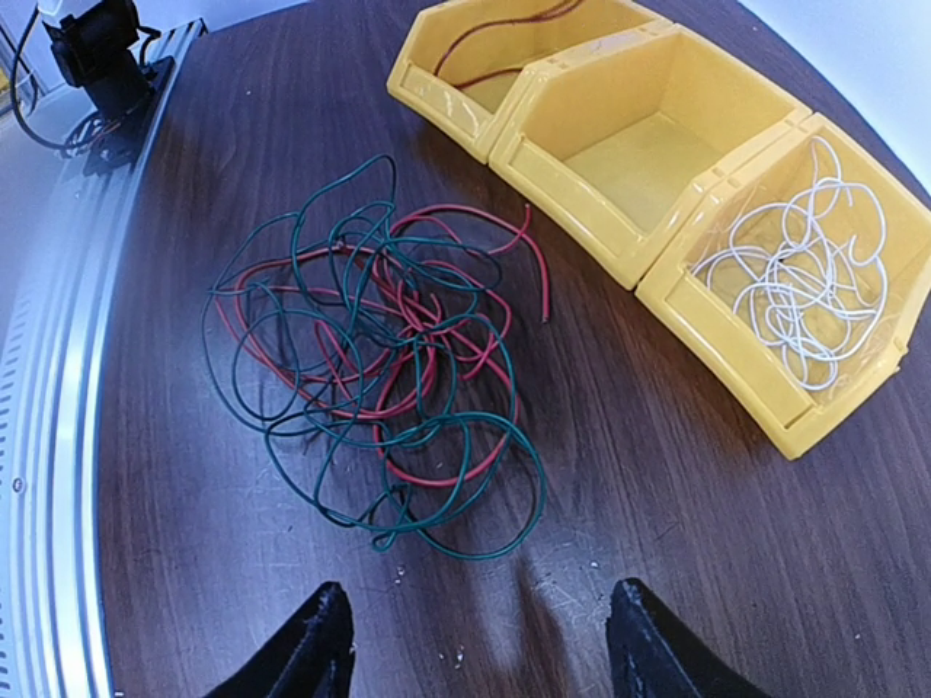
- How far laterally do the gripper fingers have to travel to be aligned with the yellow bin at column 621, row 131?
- Right by 0.104 m
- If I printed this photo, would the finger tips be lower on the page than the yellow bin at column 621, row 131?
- Yes
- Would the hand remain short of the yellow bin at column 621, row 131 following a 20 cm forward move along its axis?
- Yes
